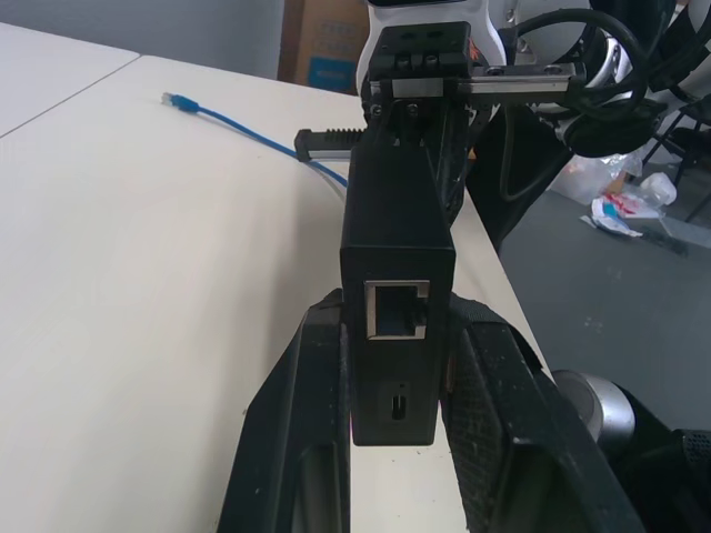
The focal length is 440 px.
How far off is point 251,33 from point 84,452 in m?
0.942

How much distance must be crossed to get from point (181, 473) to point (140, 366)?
5.6 cm

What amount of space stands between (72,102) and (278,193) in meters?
0.232

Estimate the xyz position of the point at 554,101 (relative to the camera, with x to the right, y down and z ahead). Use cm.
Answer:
(7.0, -5.8, 15.2)

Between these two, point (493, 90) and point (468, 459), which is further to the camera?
point (493, 90)

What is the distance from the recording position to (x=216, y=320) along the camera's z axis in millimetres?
232

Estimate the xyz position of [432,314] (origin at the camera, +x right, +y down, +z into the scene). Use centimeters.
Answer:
(1.5, 0.9, 8.3)

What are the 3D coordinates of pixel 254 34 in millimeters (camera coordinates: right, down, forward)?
(-211, -492, 916)

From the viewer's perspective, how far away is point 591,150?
0.337 metres

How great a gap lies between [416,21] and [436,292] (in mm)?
134

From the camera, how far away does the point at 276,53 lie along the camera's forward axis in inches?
37.99

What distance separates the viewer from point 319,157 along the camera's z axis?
7.59 inches

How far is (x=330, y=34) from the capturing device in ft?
3.096

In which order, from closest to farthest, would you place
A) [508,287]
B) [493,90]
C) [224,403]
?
[493,90] < [224,403] < [508,287]

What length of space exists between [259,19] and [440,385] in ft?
3.269

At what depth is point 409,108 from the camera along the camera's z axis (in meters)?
0.161

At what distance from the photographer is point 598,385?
375 mm

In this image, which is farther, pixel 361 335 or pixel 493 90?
pixel 493 90

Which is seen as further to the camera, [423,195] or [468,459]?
[423,195]

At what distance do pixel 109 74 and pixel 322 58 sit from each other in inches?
23.18

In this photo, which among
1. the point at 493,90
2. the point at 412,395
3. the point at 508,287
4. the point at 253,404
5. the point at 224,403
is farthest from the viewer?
the point at 508,287

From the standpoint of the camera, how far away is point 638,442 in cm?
34.9

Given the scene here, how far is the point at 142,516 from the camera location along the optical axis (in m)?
0.154
